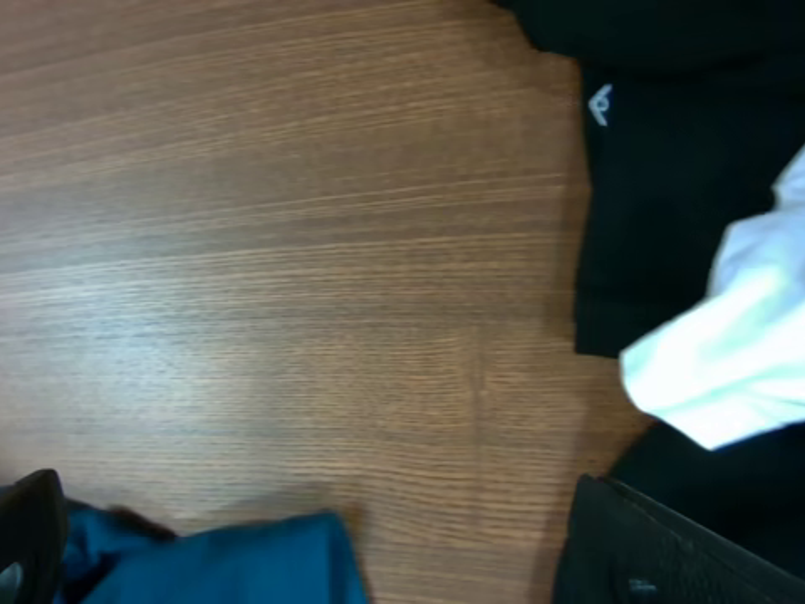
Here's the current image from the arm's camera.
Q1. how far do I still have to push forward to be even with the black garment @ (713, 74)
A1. Approx. 158 mm.

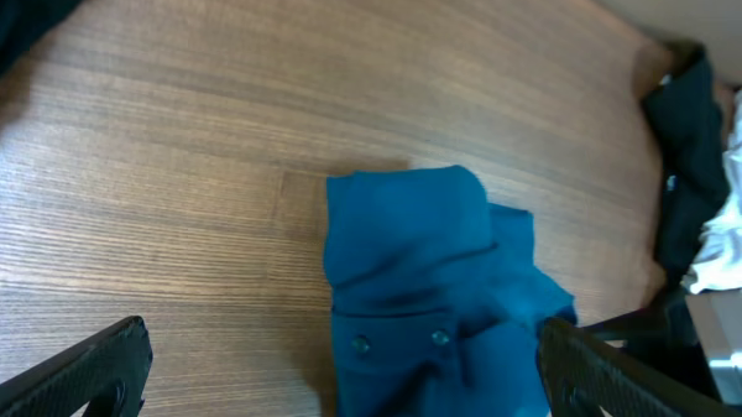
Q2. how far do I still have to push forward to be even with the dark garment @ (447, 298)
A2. Approx. 148 mm.

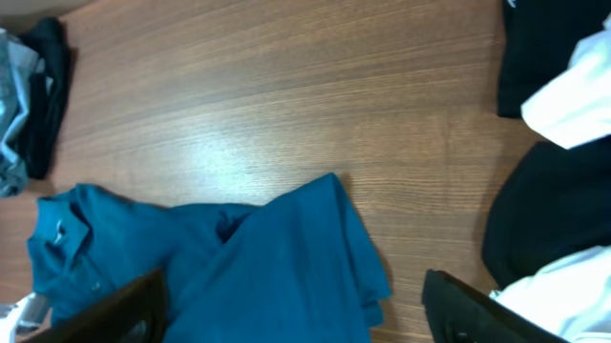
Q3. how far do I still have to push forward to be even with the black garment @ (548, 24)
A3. Approx. 217 mm.

